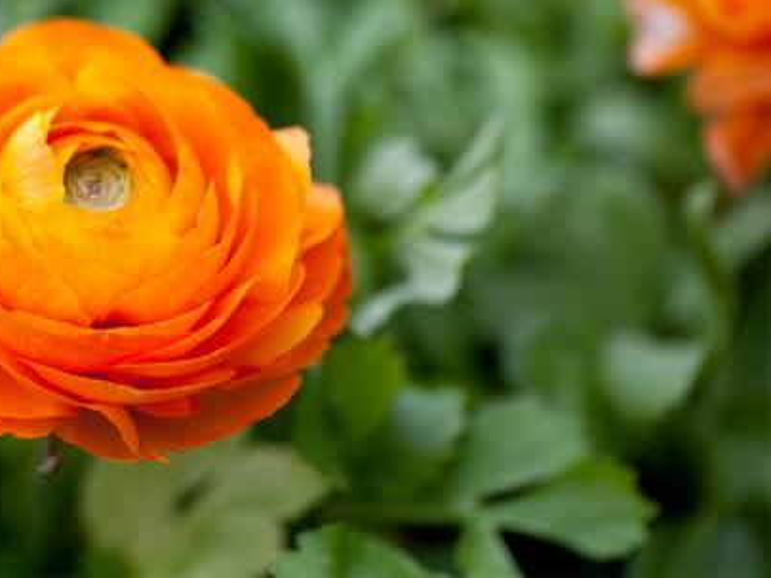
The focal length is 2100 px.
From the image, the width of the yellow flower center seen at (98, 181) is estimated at 11 millimetres.
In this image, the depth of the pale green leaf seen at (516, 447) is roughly 401 millimetres.
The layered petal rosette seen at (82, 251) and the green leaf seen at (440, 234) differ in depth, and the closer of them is the layered petal rosette.
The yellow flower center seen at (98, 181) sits 340 millimetres from the camera.
